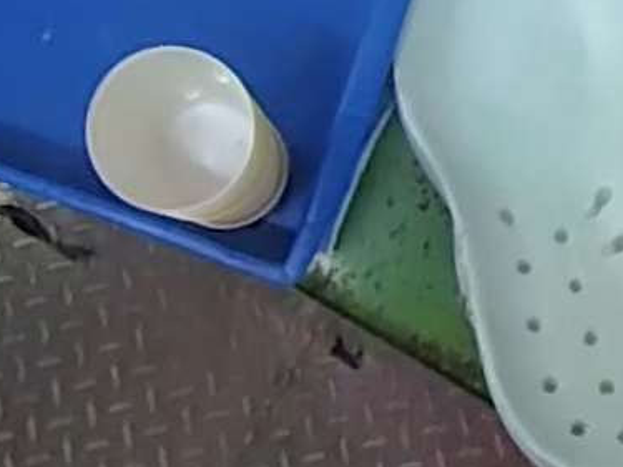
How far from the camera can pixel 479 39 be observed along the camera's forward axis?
0.611 m

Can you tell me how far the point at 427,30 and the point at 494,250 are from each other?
0.126 metres

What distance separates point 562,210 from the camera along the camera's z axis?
1.913 feet

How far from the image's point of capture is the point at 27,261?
1.177m

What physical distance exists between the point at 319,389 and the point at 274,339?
66 mm

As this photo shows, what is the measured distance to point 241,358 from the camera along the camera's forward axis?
1.131 m

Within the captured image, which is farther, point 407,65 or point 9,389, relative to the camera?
point 9,389

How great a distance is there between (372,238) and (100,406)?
0.556m

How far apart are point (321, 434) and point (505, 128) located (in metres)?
0.594

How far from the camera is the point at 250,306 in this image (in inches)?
43.91

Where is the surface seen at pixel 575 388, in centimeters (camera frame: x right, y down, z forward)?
(12.8, 7.5, 55.7)

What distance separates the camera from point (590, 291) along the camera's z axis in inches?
22.48

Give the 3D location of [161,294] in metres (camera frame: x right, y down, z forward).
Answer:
(-0.143, 0.059, 1.127)

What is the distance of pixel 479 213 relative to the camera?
1.922 ft

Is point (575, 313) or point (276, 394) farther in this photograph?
point (276, 394)

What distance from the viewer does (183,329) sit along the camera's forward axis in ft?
3.715

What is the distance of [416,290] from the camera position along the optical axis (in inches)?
27.91

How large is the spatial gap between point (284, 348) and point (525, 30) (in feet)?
1.894

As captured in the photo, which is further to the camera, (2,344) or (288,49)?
(2,344)

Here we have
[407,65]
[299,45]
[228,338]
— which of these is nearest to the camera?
[407,65]

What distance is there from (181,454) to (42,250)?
0.245 meters

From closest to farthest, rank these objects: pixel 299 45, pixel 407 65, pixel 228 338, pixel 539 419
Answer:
1. pixel 539 419
2. pixel 407 65
3. pixel 299 45
4. pixel 228 338

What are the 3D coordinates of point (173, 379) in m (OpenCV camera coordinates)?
(-0.134, 0.143, 1.148)
